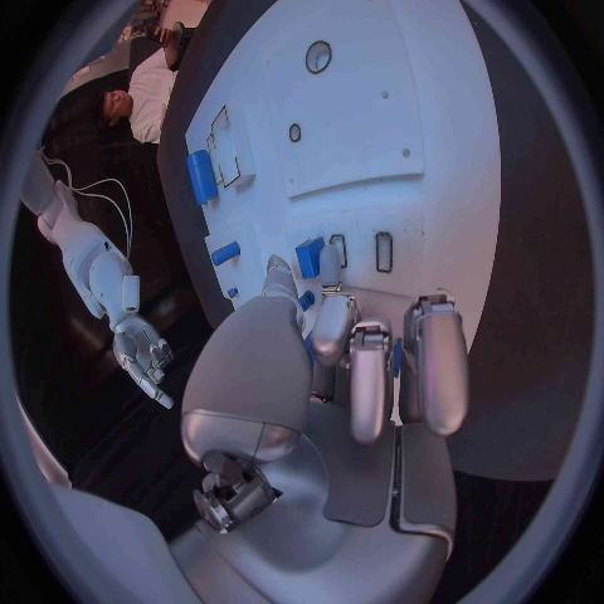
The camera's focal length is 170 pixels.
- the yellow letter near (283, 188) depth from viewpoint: not in frame
- 3D distance between the small blue block near (311, 258) and the spot at (384, 212): 6 centimetres
